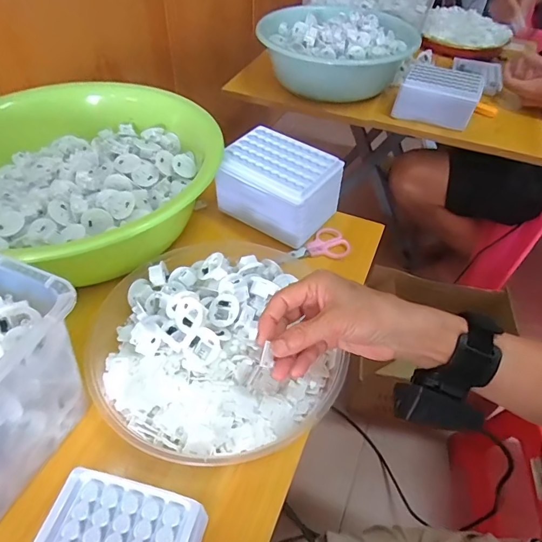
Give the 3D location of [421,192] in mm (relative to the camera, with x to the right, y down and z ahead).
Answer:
(297, -154, 801)

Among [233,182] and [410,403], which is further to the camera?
[233,182]

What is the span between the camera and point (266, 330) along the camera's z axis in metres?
0.324

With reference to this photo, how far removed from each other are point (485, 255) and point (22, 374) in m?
0.933

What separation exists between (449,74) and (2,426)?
2.666 ft

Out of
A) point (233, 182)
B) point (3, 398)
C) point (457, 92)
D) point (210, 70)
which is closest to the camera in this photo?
point (3, 398)

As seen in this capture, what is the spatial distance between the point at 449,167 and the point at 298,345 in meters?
0.623

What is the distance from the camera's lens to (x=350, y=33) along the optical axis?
725mm

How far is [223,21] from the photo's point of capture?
1.115m

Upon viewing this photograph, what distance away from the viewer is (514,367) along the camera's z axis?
0.313m

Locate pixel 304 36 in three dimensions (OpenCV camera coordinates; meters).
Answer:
(0.062, -0.431, 0.750)

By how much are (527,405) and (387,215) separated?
785 millimetres

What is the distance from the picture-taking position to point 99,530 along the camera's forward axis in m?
0.274

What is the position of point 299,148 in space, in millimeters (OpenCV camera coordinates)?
(35, -149, 495)

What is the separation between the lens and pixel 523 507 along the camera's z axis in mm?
698

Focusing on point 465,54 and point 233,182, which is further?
point 465,54

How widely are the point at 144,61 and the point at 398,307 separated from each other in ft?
3.150

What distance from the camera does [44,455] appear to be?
325 mm

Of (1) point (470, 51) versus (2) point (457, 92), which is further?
(1) point (470, 51)

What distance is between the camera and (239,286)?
1.337 ft

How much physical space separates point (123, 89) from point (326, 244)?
1.106 feet

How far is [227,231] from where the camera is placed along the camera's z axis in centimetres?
52.9

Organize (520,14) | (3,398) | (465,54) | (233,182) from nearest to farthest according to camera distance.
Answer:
(3,398)
(233,182)
(520,14)
(465,54)
